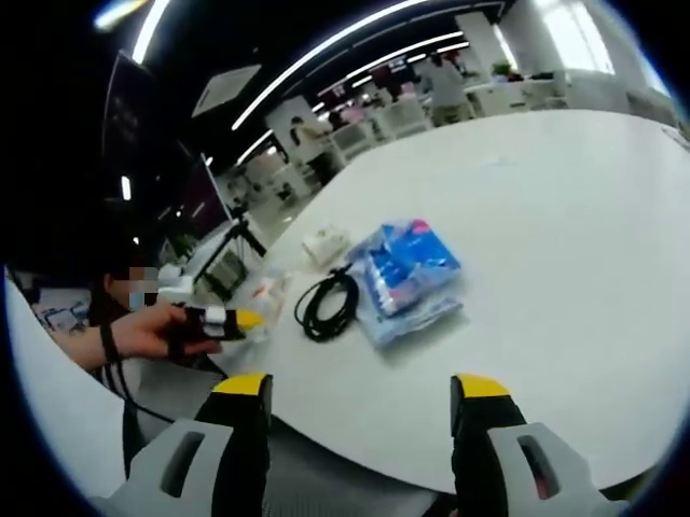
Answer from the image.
Estimate the distance between the camera and point column 412, row 420. A rough figure will do.
=> 17 cm
How far away from the viewer does point column 412, row 197 sit? A rough figure will do.
=> 48 cm
Point column 530, row 349 — depth? A rough figure will do.
=> 15 cm
Determine whether point column 258, row 139 or point column 322, row 125 is closer to the camera.
=> Point column 322, row 125
